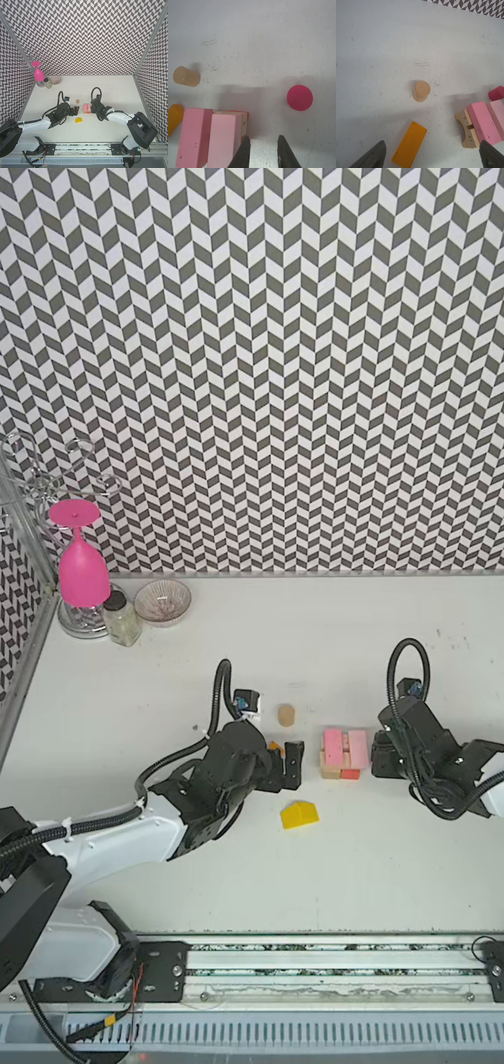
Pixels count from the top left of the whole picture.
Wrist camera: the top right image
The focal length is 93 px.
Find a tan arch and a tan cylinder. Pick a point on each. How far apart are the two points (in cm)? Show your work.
Tan arch: pixel (467, 130), depth ≈ 16.3 cm
Tan cylinder: pixel (421, 91), depth ≈ 17.0 cm
Difference across the image ≈ 10.1 cm
Depth difference = 17.0 − 16.3 = 0.7 cm
Distance = √(difference across the image² + depth difference²) = √(10.1² + 0.7²) = 10.1 cm
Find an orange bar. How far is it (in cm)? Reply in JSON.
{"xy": [409, 144], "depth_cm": 14.3}
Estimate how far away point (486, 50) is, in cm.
35.4
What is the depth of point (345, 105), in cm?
15.2
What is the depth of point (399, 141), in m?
0.153
